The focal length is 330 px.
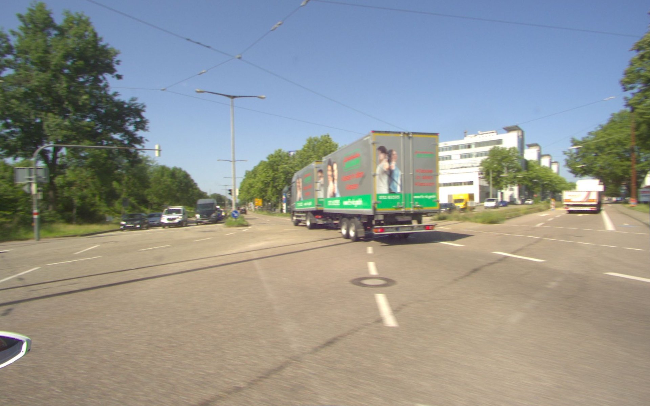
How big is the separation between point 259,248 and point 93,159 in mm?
34439

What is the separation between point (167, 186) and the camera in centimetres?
5852

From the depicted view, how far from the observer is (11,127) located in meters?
32.3

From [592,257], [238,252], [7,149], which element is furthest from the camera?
[7,149]

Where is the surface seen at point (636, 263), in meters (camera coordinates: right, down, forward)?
(7.28, 1.21, 7.79)

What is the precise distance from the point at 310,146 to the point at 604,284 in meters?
66.0

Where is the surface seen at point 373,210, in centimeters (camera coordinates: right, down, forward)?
(159, 5, 1088)

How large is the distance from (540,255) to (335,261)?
219 inches

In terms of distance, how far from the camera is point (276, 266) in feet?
26.8

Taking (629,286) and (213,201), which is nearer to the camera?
(629,286)

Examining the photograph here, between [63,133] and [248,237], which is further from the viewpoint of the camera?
[63,133]

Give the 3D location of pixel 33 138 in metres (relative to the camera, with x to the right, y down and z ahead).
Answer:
(-27.88, -6.49, 31.77)

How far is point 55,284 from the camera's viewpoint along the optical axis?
6.61 meters

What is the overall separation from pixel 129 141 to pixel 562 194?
46.5 metres

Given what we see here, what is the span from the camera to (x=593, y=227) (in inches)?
673

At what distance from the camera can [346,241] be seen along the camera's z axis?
43.9ft

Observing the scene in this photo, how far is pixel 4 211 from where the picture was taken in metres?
20.7

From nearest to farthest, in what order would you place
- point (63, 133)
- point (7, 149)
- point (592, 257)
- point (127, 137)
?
point (592, 257) < point (63, 133) < point (7, 149) < point (127, 137)

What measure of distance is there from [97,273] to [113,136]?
125 feet

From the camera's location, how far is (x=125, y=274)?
7.43 m

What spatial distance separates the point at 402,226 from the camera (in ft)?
42.1

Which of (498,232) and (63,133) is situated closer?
(498,232)

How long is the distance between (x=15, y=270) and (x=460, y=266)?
11.0 meters
